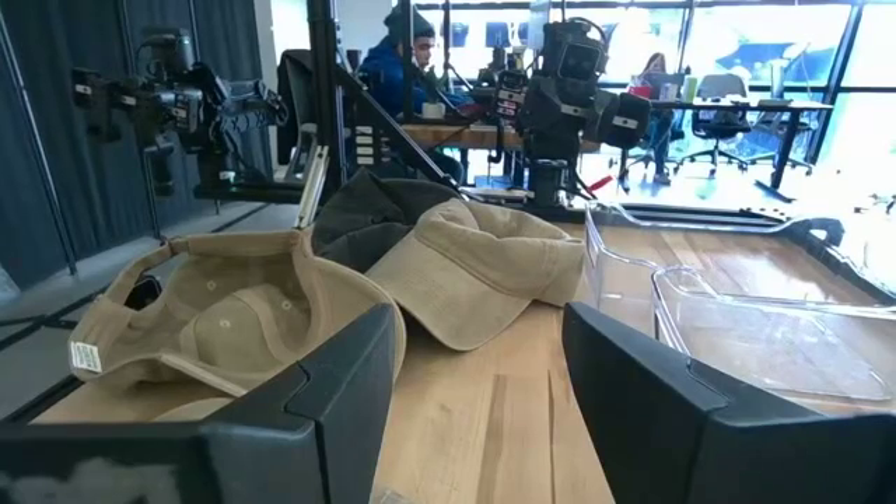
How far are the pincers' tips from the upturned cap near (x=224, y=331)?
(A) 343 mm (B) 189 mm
A
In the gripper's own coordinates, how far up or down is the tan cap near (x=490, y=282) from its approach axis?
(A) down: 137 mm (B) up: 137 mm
A
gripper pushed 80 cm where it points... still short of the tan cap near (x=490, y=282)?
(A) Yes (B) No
B
